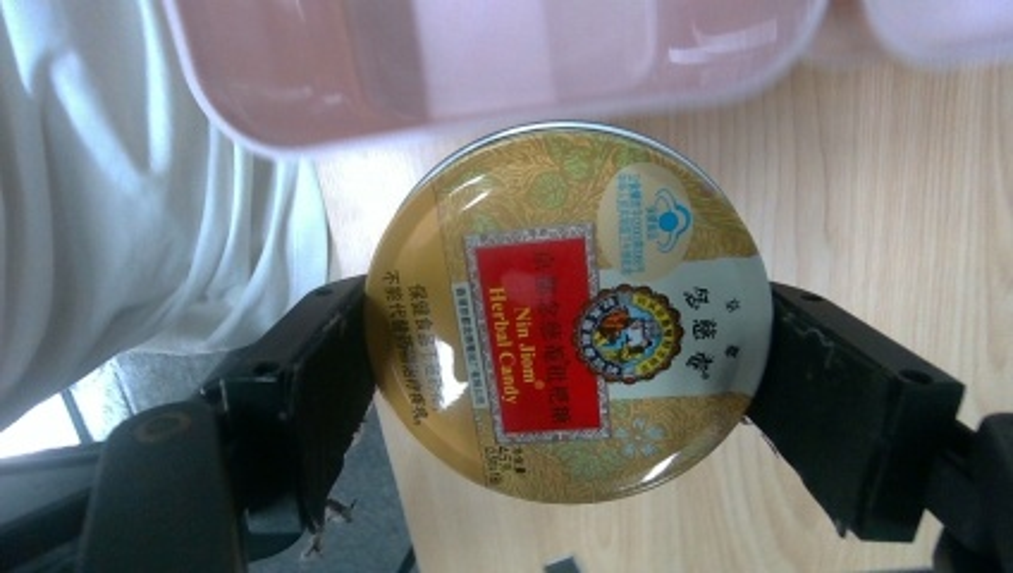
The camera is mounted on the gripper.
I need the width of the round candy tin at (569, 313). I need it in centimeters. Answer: 6.5
